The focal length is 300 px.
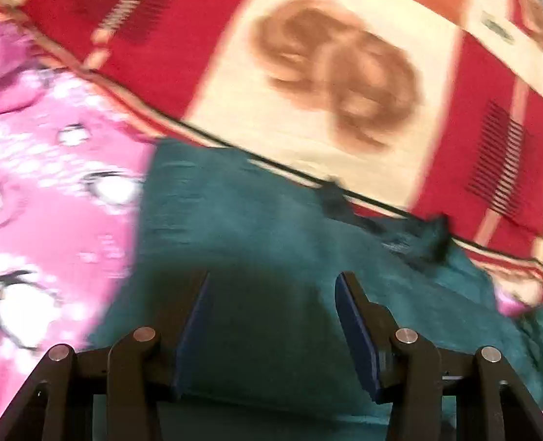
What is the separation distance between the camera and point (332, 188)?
0.306 meters

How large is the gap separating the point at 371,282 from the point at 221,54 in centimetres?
27.1

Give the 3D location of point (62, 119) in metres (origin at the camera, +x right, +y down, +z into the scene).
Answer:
(-0.245, -0.114, 0.273)

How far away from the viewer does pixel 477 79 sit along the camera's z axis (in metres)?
0.297

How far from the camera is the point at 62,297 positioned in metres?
0.146

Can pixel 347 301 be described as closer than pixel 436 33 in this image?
Yes

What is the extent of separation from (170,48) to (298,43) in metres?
0.142

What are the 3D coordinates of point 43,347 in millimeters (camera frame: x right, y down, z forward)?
(-125, 71, 118)

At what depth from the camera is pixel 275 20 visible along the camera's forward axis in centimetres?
28.6

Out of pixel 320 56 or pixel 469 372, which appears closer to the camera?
pixel 469 372

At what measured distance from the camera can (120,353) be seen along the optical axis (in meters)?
0.067

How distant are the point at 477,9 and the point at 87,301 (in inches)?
21.50

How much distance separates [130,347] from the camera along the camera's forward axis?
69 millimetres

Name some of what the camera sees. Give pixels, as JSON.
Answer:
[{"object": "dark green garment", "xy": [258, 240]}]

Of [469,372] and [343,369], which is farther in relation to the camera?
[343,369]

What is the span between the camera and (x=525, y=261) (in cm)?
34.7

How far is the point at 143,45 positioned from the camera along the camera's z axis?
269mm

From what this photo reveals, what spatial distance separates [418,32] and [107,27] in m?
0.370
